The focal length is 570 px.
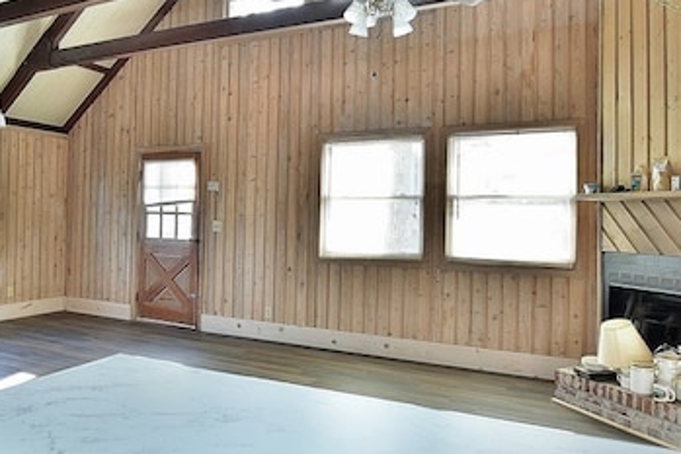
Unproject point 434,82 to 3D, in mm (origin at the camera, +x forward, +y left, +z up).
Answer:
(5861, -885, 1452)

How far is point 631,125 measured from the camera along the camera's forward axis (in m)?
5.05

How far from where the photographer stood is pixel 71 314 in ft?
24.0

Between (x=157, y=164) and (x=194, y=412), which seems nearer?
(x=194, y=412)

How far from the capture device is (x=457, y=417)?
1.36 m

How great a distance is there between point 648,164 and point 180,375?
452cm

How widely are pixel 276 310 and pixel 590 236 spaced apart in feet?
10.5

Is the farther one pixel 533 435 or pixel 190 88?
pixel 190 88

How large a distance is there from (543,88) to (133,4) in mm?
4781

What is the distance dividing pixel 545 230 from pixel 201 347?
3561mm

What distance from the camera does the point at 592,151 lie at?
535 cm

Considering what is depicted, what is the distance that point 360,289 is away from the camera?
6170 mm

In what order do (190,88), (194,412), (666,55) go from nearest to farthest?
(194,412), (666,55), (190,88)

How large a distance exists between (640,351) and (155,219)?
532 cm

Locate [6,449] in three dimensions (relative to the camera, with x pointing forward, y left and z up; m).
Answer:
(0.94, 0.60, -0.40)

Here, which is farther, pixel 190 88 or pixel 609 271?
pixel 190 88

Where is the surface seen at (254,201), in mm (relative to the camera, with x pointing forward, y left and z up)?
(6621, 1045, 304)

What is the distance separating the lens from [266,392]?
141 centimetres

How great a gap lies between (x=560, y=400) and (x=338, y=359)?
78.3 inches

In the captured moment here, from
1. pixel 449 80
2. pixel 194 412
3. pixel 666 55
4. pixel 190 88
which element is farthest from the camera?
pixel 190 88

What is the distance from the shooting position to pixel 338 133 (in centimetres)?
621

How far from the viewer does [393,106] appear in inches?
237

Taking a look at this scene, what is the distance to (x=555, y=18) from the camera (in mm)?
5438
